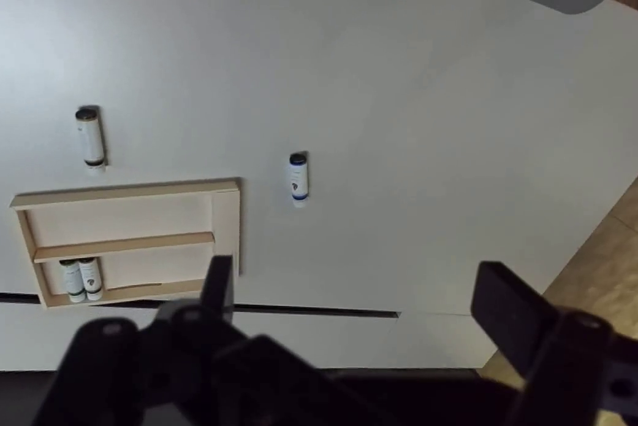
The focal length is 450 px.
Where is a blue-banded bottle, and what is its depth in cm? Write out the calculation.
Pixel: (299, 177)
Edge pixels: (297, 152), (299, 207)
Span in the image = √((299 − 297)² + (207 − 152)²) = 55 px
Real span ≈ 8.4 cm
Depth = focal length × real span / span in the image = 450 × 8.4 / 55 = 68.7 cm
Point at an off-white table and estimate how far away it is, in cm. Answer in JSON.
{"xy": [398, 153], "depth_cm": 68.0}
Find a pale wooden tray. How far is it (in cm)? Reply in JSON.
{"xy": [119, 220], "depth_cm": 62.5}
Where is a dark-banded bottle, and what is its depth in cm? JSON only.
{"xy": [90, 140], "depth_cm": 53.4}
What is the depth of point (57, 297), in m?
0.668
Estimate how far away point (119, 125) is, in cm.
55.0
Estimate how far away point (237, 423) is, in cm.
10.0
